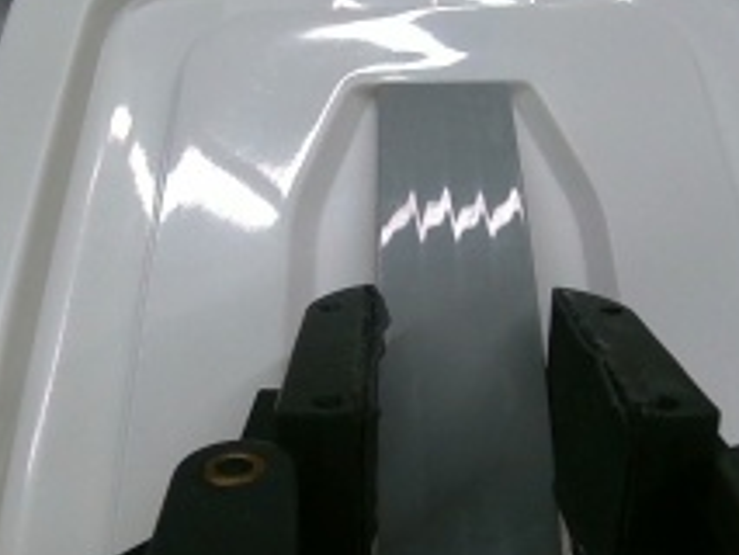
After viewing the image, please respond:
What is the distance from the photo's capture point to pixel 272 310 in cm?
10.8

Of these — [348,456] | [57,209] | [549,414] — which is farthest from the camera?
[57,209]

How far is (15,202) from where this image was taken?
4.64 inches

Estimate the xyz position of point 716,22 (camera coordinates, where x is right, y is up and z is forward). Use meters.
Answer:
(0.069, 0.051, 0.149)

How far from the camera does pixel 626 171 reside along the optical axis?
0.126 metres

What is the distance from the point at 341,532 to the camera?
75 millimetres

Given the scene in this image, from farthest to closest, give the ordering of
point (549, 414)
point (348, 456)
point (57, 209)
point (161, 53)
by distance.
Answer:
point (161, 53), point (57, 209), point (549, 414), point (348, 456)

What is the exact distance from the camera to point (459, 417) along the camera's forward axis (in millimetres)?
96

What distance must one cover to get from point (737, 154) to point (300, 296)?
79 millimetres

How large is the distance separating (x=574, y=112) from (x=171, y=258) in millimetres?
74

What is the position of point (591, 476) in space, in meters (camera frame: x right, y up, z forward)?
(0.024, -0.022, 0.080)

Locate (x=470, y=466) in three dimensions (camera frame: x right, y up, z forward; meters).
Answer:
(0.013, -0.024, 0.093)

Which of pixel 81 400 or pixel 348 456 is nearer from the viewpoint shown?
pixel 348 456

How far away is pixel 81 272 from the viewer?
4.55 inches

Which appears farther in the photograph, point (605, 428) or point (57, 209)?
point (57, 209)

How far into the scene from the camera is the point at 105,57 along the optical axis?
0.479ft

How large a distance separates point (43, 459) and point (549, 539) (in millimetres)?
65

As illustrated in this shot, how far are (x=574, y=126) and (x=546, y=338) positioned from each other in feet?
0.148

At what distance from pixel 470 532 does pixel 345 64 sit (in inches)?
3.48

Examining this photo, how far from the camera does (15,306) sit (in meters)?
0.106

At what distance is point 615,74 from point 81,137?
96 millimetres

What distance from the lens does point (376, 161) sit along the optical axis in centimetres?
12.5

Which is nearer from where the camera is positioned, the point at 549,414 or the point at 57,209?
the point at 549,414
